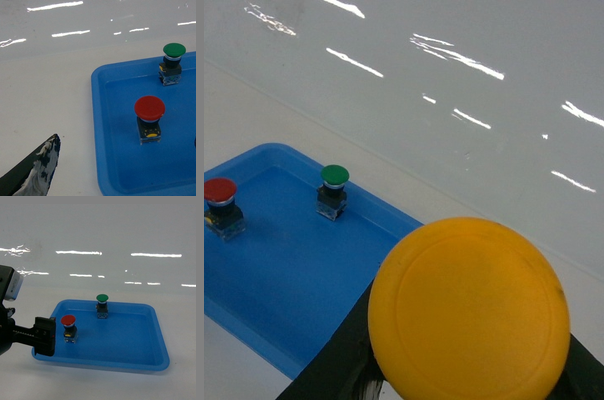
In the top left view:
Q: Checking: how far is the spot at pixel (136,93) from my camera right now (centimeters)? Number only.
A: 32.2
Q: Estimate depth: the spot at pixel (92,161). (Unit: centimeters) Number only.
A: 24.4
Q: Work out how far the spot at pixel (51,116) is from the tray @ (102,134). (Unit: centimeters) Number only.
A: 12.9
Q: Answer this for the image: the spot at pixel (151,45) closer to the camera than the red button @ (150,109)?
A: no
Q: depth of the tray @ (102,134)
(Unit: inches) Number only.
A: 9.3
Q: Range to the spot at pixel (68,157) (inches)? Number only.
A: 10.1
